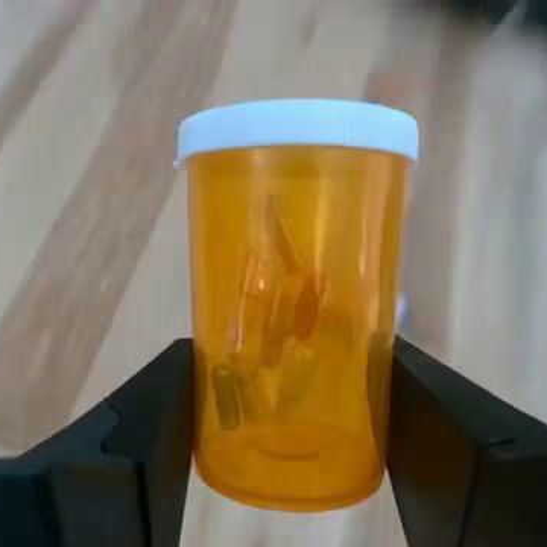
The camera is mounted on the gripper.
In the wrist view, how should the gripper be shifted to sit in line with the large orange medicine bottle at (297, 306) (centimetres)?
right by 0.0 cm and up by 2.2 cm
